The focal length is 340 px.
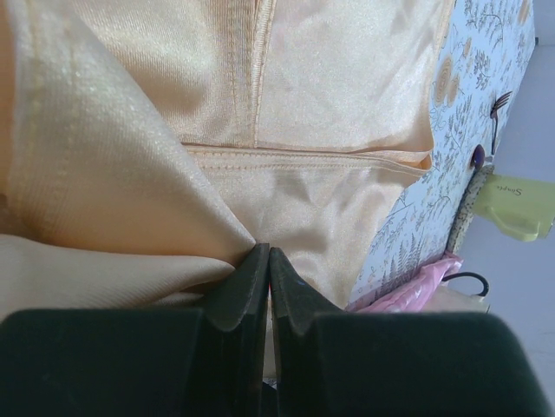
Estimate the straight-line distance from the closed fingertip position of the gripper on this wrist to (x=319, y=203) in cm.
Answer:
4.9

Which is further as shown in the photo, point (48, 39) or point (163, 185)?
point (163, 185)

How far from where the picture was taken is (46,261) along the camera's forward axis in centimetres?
7.6

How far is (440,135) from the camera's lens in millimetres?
329

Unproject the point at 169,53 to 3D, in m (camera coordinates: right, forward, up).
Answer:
(-0.028, 0.093, 0.043)

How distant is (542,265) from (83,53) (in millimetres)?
851

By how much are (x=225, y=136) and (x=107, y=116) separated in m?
0.049

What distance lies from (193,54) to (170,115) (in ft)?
0.063

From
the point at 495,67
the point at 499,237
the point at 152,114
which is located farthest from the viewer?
the point at 499,237

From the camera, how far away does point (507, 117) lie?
2.180 feet

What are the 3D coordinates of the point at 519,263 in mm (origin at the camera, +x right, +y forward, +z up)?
(517, 697, -108)

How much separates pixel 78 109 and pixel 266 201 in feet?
0.285

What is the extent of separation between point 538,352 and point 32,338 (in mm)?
911

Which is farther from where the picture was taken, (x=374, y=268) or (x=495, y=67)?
(x=495, y=67)

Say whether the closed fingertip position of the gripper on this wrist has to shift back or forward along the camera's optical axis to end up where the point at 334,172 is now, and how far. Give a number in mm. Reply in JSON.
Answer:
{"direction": "forward", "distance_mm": 35}

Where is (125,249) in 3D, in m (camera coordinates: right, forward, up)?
(-0.040, 0.093, -0.010)

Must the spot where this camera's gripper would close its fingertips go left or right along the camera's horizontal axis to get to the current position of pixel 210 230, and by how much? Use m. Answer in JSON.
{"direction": "left", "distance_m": 0.018}

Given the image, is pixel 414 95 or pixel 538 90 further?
pixel 538 90

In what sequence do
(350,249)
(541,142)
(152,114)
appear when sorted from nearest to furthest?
1. (152,114)
2. (350,249)
3. (541,142)

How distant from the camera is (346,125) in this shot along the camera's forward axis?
0.182 meters

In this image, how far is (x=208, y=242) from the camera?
111 mm

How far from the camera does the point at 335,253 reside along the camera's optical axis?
21.7 cm

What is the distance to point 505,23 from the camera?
394 millimetres

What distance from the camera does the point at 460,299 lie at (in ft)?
1.586

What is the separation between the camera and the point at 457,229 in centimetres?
54.1

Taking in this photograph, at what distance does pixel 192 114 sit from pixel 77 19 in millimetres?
39

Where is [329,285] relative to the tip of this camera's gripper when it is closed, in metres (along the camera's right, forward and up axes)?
(0.040, 0.075, -0.031)
